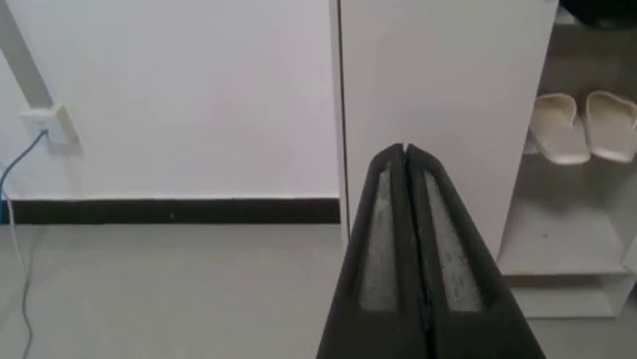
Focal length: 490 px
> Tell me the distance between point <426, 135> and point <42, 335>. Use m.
0.911 metres
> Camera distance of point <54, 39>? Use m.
0.988 metres
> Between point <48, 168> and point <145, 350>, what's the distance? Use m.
0.496 metres
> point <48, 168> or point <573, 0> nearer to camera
point <573, 0>
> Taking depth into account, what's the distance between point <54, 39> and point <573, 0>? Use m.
0.928 metres
